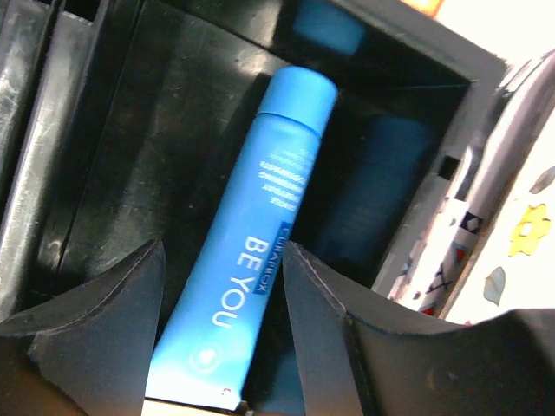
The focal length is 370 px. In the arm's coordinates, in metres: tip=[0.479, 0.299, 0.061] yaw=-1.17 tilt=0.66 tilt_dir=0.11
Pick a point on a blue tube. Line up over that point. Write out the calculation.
Blue tube: pixel (253, 243)
Where the gripper would land: (212, 250)
Offset right in the image ≈ 0.015 m
Offset up in the image ≈ 0.003 m
Image right, in the arm's axes = (cos(yaw), sin(yaw)) = (cos(-1.17), sin(-1.17)) = (0.390, -0.921)
Image up, in the arm's axes = (-sin(yaw), cos(yaw)) = (0.921, 0.390)
Move = offset right × image right + offset up × image up = 0.015 × (0.390, -0.921) + 0.003 × (0.921, 0.390) = (0.009, -0.013) m
Target = tip + move = (0.479, 0.299) + (0.009, -0.013) = (0.488, 0.286) m
Length of the move = √(0.009² + (-0.013)²) = 0.016 m
Lined up to begin with (within 0.02 m)? 0.016 < 0.02, so yes
